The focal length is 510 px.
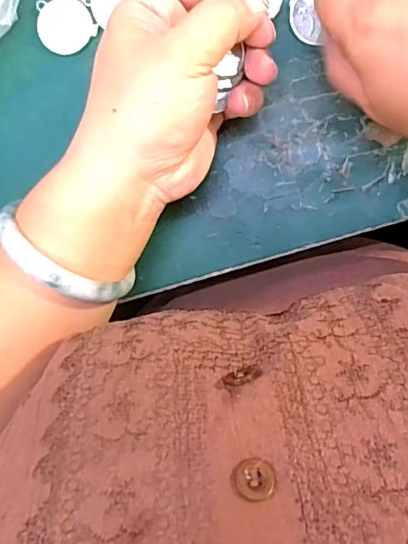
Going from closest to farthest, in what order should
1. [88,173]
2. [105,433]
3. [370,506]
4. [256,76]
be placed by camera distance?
[370,506] → [105,433] → [88,173] → [256,76]

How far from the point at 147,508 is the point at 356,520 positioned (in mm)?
63

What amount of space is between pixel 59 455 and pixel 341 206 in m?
0.18

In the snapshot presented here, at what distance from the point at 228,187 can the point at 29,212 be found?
0.10 meters

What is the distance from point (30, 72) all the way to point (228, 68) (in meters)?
0.12

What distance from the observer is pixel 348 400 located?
6.96 inches

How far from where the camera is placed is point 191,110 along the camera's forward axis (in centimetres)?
20.0

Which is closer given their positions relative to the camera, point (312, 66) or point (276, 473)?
point (276, 473)

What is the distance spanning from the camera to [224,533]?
0.16 meters

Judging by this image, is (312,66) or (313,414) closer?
(313,414)

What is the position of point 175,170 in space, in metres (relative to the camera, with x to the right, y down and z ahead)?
(-0.012, -0.045, 0.222)

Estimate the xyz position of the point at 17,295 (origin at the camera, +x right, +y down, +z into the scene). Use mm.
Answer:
(-81, 10, 230)

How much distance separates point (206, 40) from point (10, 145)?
0.14 metres

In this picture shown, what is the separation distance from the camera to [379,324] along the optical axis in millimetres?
201

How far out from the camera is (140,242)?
246 millimetres

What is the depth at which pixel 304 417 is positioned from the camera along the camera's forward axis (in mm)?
175

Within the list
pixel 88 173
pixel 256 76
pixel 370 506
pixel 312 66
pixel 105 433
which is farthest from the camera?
pixel 312 66

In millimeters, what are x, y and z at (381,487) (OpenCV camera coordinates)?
(55, 66, 159)

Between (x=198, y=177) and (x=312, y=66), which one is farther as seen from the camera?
(x=312, y=66)

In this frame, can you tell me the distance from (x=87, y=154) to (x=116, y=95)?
2.7 cm

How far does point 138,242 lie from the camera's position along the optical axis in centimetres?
24.3

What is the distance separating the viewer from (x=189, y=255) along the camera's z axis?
282 mm

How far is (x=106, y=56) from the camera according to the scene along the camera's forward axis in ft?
0.68
